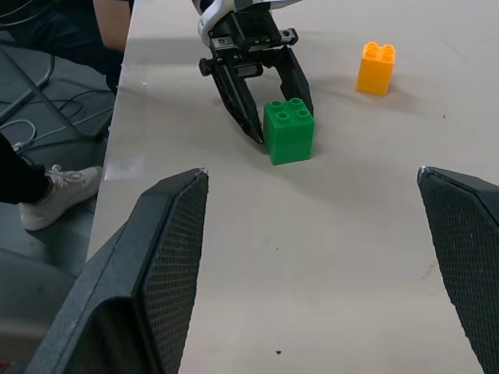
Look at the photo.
Input: Looking at the picture, what's the actual width of the orange-yellow cube near column 376, row 69?
A: 2.0 cm
B: 3.1 cm
Output: B
Input: Sanity check: how long is the orange-yellow cube near column 376, row 69 really?
A: 3.3 cm
B: 4.7 cm
Output: B
Input: What's the camera depth reading for the orange-yellow cube near column 376, row 69?
A: 17.9 cm
B: 8.8 cm
C: 36.3 cm
D: 4.3 cm
Output: C
